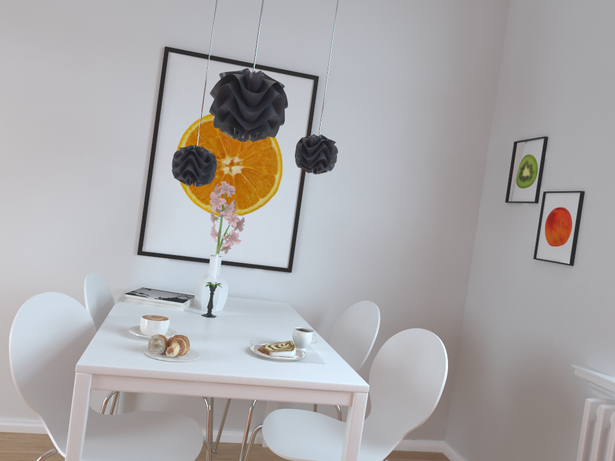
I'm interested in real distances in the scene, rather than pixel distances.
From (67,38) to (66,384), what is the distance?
1.67m

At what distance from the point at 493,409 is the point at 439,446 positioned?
54 centimetres

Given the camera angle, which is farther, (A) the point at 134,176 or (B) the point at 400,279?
(B) the point at 400,279

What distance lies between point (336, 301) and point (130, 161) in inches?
51.6

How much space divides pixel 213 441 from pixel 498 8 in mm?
2860

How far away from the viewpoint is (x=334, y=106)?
2.86 m

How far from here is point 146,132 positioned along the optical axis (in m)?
2.67

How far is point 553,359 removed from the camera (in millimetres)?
2324

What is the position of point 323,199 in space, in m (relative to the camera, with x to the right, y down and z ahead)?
(0.17, -0.13, 2.87)

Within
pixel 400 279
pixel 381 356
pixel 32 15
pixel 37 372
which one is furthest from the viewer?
pixel 400 279

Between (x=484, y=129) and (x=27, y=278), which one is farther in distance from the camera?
(x=484, y=129)

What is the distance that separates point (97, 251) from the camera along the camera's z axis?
2654 mm

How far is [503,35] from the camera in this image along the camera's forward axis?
3.03 meters

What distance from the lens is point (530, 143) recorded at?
2669mm

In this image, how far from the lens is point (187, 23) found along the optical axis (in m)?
2.69

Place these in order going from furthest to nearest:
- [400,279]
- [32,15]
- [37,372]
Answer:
[400,279] > [32,15] > [37,372]

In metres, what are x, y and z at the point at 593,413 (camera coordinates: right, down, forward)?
(1.09, 0.68, 1.93)

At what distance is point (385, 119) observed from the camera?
2.92 meters

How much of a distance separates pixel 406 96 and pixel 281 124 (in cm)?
111

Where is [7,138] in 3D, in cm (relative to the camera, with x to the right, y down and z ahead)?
(-136, -41, 255)

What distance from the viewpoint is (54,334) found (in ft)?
5.90

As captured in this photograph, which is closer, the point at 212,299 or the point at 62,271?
the point at 212,299

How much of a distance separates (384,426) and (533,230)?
123 cm
